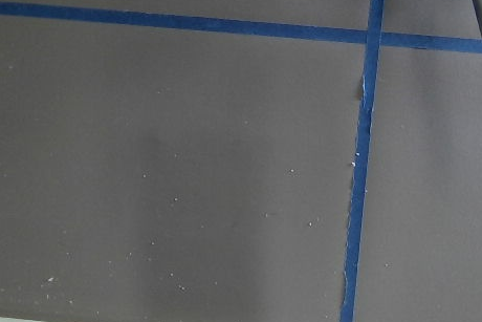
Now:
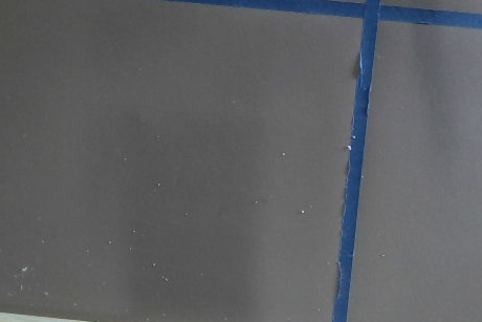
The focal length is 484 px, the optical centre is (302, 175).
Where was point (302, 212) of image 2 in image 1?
[309, 224]
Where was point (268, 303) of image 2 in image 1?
[278, 310]
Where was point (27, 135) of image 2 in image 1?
[54, 154]
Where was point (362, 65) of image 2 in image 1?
[364, 87]
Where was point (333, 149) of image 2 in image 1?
[339, 165]
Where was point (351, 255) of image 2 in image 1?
[356, 265]
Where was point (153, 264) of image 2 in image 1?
[171, 274]
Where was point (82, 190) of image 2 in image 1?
[104, 205]
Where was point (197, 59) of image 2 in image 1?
[211, 83]
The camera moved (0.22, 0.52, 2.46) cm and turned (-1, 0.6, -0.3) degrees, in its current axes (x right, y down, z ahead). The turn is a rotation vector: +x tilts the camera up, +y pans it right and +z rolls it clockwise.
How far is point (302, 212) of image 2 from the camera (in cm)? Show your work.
Match in image 1: (309, 224)
Lens distortion: small
Corrected for the turn = (309, 224) rotated by (1, -0.6, 0.3) degrees = (304, 215)
Parallax in y = 215 - 212 = 3 px, too small to triangulate
Depth by eye ≈ 34.9 cm
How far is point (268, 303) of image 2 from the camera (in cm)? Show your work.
Match in image 1: (278, 310)
Lens distortion: small
Corrected for the turn = (278, 310) rotated by (1, -0.6, 0.3) degrees = (272, 301)
Parallax in x = 272 - 268 = 4 px, too small to triangulate
Depth by eye ≈ 35.3 cm
